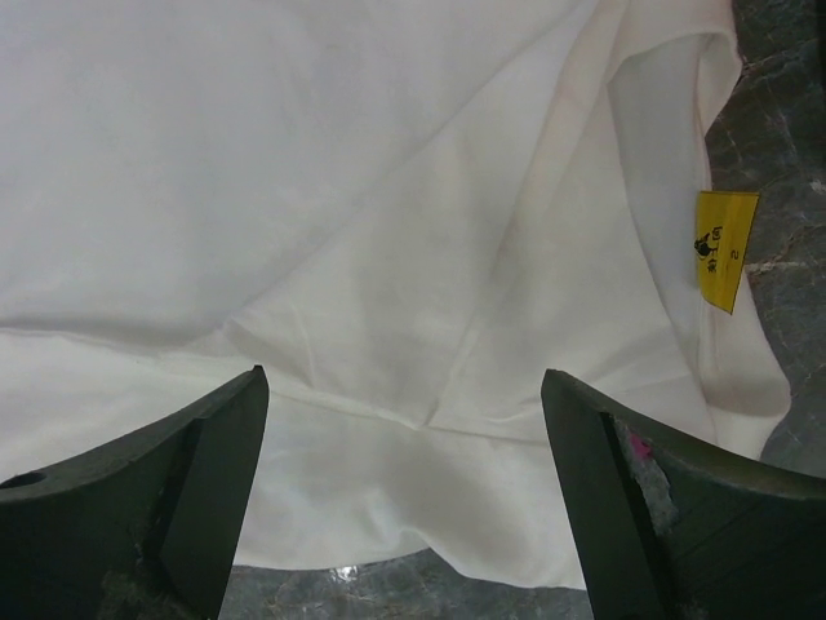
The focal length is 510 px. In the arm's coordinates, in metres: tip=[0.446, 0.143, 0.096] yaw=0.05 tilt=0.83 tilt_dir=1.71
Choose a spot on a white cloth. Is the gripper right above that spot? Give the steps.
White cloth: at (411, 207)
Where the gripper would land: (420, 353)
Offset right in the image: about -0.005 m
Offset up in the image: about 0.063 m
Image right, in the arm's axes = (cos(yaw), sin(yaw)) = (cos(0.05), sin(0.05)) = (0.999, 0.050)
Image up, in the arm's axes = (-sin(yaw), cos(yaw)) = (-0.050, 0.999)
Move = offset right * image right + offset up * image up = -0.005 * (0.999, 0.050) + 0.063 * (-0.050, 0.999) = (-0.008, 0.063) m
Goal = tip + move = (0.446, 0.143) + (-0.008, 0.063) = (0.438, 0.206) m
Distance to move = sqrt((-0.008)^2 + 0.063^2) = 0.064 m
Lined up (within 0.02 m)? 0.064 >= 0.02, so no
